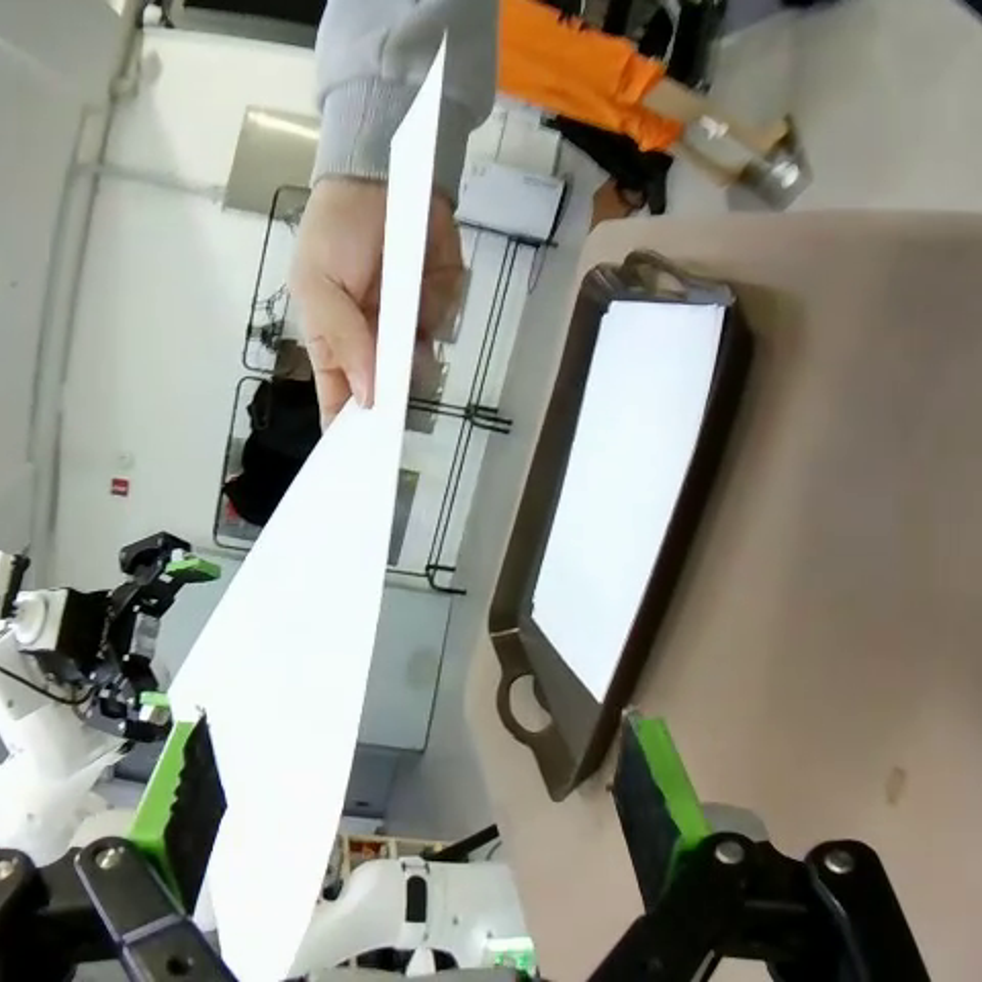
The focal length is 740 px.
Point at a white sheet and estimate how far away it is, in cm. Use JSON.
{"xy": [657, 348], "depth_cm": 53.1}
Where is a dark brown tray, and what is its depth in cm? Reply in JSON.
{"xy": [575, 704], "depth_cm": 57.0}
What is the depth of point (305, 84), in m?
3.605
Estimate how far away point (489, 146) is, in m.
3.585
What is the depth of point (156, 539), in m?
0.518
